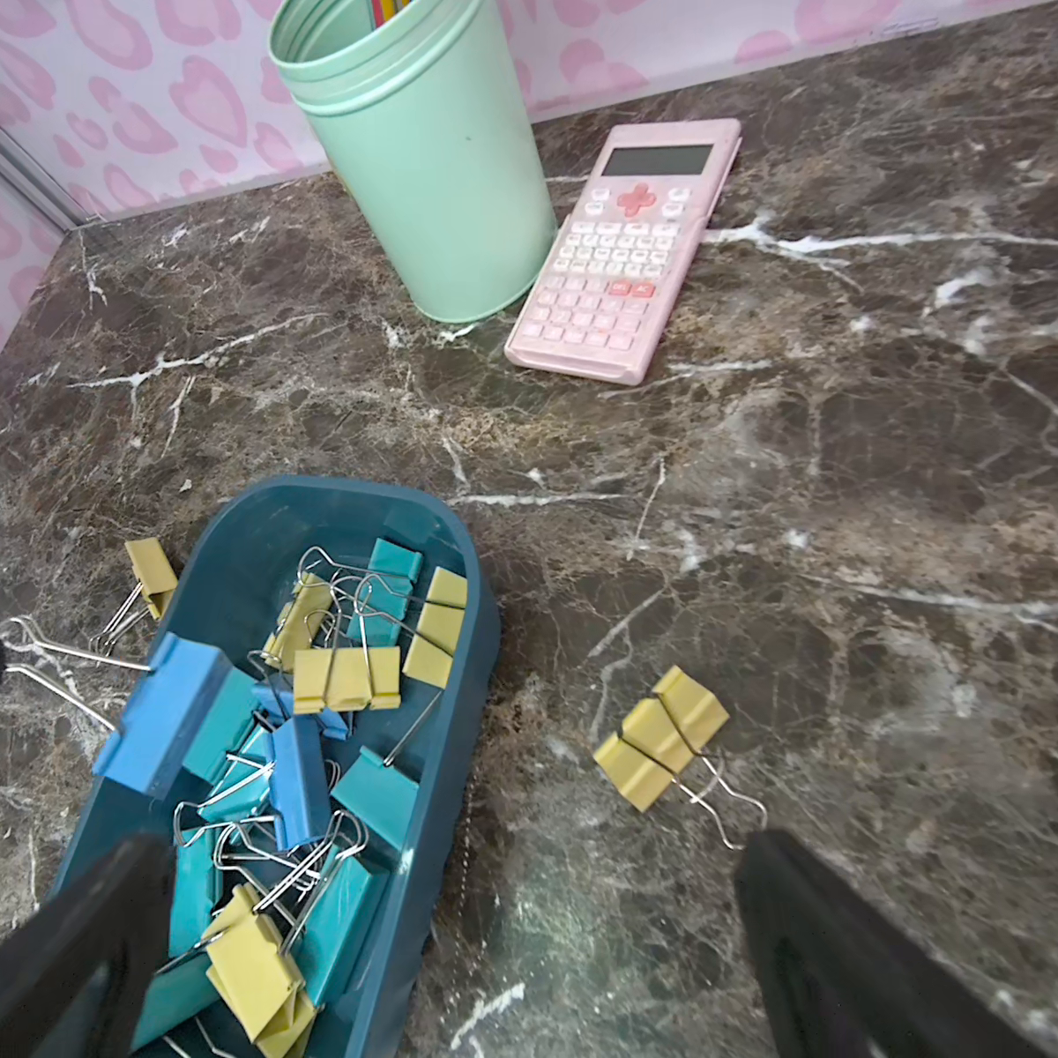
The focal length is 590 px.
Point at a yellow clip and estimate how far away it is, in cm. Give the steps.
Location: (331, 674)
Edge pixels: (293, 681), (399, 676)
Span in the image = √((399 − 293)² + (681 − 676)²) = 106 px
Real span ≈ 5.0 cm
Depth = focal length × real span / span in the image = 590 × 5.0 / 106 = 27.8 cm
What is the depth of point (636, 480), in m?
0.295
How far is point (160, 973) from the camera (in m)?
0.252
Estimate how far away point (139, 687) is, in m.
0.288
